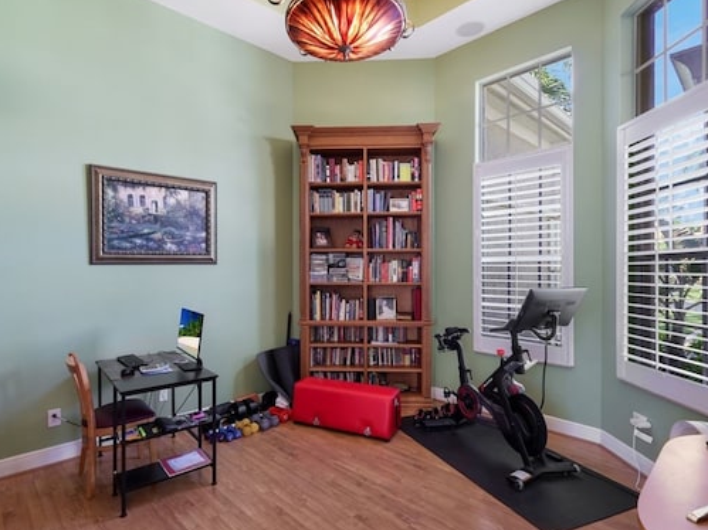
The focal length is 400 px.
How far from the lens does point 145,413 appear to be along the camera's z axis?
251cm

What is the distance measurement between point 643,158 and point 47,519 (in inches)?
168

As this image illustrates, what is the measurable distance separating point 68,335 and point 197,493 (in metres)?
1.46

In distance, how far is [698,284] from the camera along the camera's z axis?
238 centimetres

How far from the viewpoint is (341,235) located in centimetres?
428

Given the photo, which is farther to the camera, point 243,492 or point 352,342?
point 352,342

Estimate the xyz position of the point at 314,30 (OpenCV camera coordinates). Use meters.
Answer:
(-0.21, -1.20, 2.06)

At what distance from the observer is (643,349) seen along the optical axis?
276 centimetres

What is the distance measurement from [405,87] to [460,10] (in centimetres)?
90

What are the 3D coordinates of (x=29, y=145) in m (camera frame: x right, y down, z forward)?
(-2.19, -0.80, 2.58)

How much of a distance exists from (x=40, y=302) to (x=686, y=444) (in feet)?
11.8

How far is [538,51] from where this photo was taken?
3606 mm

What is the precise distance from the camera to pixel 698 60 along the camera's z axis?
255 cm

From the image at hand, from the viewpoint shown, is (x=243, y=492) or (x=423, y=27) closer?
(x=243, y=492)

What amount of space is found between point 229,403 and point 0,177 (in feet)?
8.02

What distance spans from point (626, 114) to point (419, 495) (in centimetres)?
303

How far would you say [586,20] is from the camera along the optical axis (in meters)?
3.33

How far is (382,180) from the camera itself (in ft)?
13.4

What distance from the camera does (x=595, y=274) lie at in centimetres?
323

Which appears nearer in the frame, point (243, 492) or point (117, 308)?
point (243, 492)

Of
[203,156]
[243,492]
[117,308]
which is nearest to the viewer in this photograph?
[243,492]

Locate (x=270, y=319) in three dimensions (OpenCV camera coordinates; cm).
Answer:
(-88, 57, 407)

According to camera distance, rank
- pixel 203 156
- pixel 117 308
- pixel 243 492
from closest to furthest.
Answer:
pixel 243 492 → pixel 117 308 → pixel 203 156
